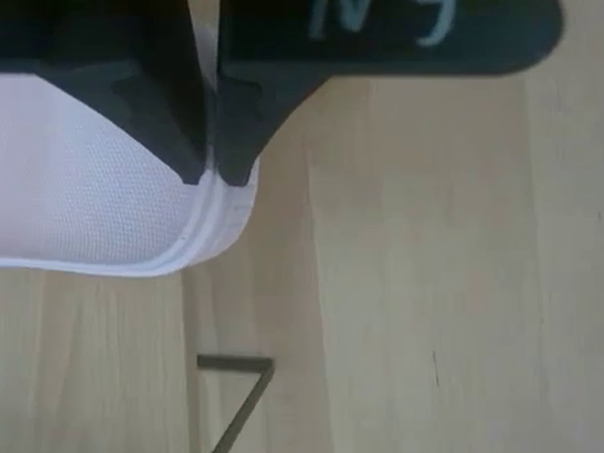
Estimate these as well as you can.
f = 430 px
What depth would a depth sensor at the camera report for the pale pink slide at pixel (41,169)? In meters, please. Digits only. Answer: 0.135
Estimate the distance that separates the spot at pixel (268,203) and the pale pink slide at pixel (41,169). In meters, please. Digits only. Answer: 0.187
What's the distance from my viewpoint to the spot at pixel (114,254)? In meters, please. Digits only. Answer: 0.125
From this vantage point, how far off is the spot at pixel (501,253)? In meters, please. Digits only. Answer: 0.290
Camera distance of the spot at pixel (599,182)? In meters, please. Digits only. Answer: 0.279
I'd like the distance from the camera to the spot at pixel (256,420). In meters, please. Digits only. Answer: 0.323
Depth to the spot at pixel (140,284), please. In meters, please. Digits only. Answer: 0.175
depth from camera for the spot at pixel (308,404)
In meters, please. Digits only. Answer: 0.316
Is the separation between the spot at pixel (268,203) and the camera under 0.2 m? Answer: no
